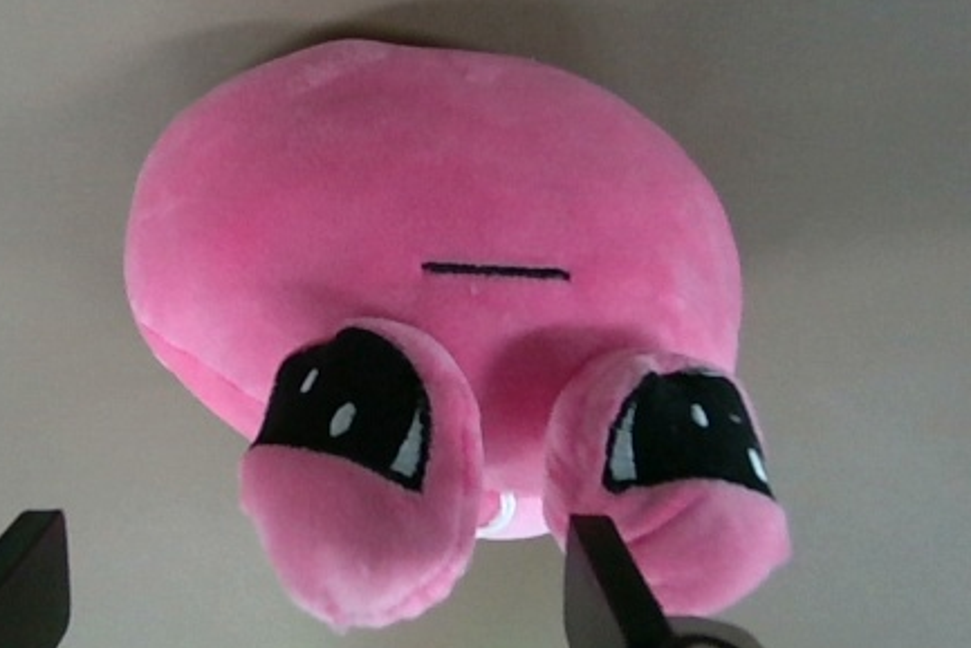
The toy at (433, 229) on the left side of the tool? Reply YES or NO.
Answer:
NO.
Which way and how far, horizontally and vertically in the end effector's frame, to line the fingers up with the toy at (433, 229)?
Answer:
Right: 1.0 inches, then up: 2.4 inches.
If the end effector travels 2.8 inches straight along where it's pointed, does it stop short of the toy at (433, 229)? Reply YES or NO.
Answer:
NO.
